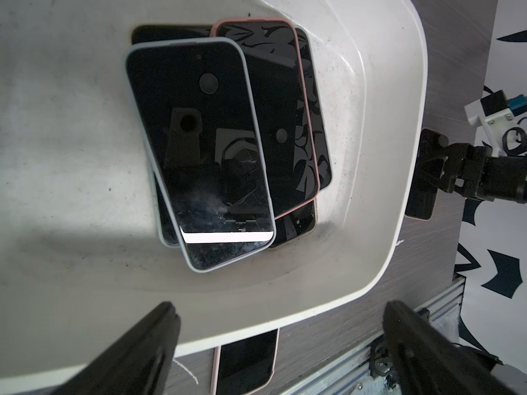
The left-right offset of the pink-cased phone at column 221, row 22 with respect to the end effector is 38 mm to the left.
In the camera picture, the vertical way to aim at the pink-cased phone at column 221, row 22 is up.
